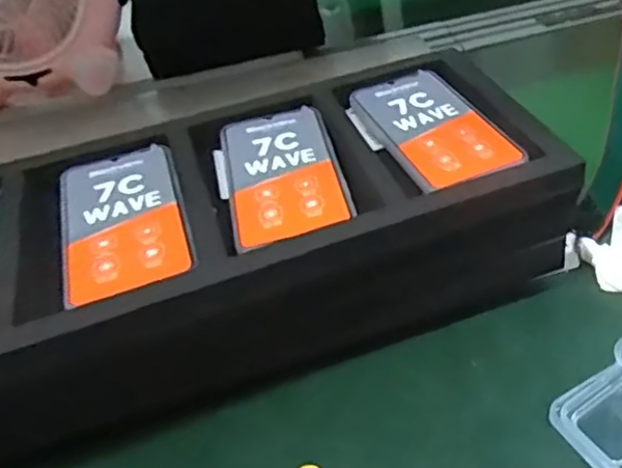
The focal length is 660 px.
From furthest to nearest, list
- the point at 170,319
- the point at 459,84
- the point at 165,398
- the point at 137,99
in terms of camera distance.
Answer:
the point at 137,99 → the point at 459,84 → the point at 165,398 → the point at 170,319

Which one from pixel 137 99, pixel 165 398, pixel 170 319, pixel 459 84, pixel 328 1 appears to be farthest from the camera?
pixel 328 1

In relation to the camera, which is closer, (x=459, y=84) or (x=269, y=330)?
(x=269, y=330)

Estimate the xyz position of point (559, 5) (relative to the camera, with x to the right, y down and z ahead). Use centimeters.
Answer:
(35.3, -32.3, 91.3)

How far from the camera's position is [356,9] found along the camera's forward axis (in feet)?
4.399

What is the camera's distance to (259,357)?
1.474ft

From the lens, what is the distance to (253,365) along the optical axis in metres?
0.453

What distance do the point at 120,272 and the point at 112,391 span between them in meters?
0.073

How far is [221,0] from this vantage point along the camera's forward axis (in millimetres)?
882

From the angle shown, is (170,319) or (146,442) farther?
(146,442)

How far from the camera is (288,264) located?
0.403 meters

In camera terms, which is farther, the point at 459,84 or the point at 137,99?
the point at 137,99

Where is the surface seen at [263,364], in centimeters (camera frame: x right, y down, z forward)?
(-2.9, 8.9, 45.5)

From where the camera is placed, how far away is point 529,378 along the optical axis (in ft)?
1.392

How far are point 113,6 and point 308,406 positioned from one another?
22.80 inches

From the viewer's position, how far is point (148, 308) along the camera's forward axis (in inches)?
15.38

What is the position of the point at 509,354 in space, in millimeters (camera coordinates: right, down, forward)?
(141, 86, 446)

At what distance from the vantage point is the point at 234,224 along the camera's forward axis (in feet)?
1.490

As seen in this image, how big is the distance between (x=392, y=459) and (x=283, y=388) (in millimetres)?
97

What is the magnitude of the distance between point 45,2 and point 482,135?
622 mm

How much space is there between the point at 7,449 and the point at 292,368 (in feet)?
0.568

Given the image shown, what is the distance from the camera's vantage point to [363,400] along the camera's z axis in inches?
17.23

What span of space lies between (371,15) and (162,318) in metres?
1.086
